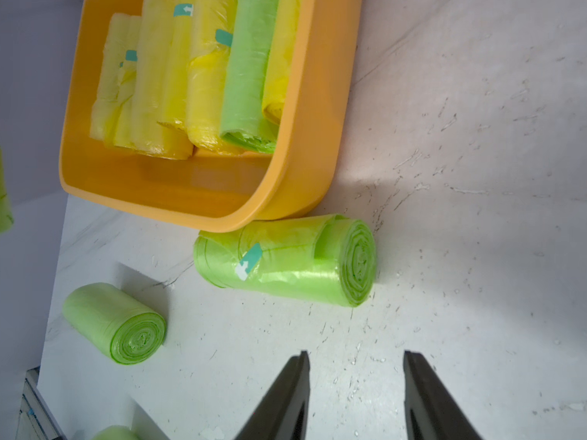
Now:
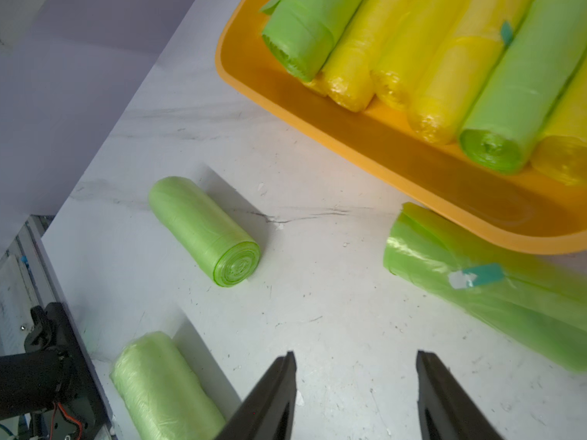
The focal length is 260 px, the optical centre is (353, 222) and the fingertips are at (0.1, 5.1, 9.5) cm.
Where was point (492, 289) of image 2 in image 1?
[261, 268]
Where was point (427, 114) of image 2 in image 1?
[198, 138]
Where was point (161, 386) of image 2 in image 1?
out of view
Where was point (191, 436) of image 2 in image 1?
out of view
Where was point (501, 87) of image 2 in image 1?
[228, 85]
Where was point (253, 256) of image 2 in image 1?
[152, 324]
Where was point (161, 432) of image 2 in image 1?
out of view
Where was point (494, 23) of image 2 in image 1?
[209, 37]
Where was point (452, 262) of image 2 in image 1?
[233, 258]
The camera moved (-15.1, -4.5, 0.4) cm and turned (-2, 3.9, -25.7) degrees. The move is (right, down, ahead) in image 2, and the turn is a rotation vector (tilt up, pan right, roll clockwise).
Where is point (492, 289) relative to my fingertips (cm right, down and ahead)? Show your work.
In image 1: (261, 268)
Lens distortion: small
Without the rotation = (261, 268) rotated by (2, -3.9, 25.7) degrees = (232, 211)
Disparity in x = 232 - 492 = -260 px
Pixels from centre = 232 - 353 = -121 px
Depth = (focal length · move right - pixels from centre · move ahead) / disparity = (260 · (-15.1) - (-121) · 0.4) / (-260) = (-3926 - (-48.4)) / (-260) = -3877.6 / (-260) = 14.9 cm
Right of the camera ≈ 8.0 cm
Down from the camera ≈ 3.6 cm
From the fingertips = (right, down, depth) - fingertips = (8.0, 3.6, 14.9) - (0.1, 5.1, 9.5) = (7.9, -1.5, 5.4) cm
Between the fingers? no
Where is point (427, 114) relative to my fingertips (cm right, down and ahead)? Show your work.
In image 1: (198, 138)
Lens distortion: small
Without the rotation = (198, 138) rotated by (2, -3.9, 25.7) degrees = (229, 58)
Disparity in x = 229 - 427 = -198 px
Pixels from centre = 229 - 353 = -124 px
Depth = (focal length · move right - pixels from centre · move ahead) / disparity = (260 · (-15.1) - (-124) · 0.4) / (-198) = (-3926 - (-49.6)) / (-198) = -3876.4 / (-198) = 19.6 cm
Right of the camera ≈ 5.6 cm
Down from the camera ≈ -7.6 cm
From the fingertips = (right, down, depth) - fingertips = (5.6, -7.6, 19.6) - (0.1, 5.1, 9.5) = (5.5, -12.7, 10.1) cm
Between the fingers? no
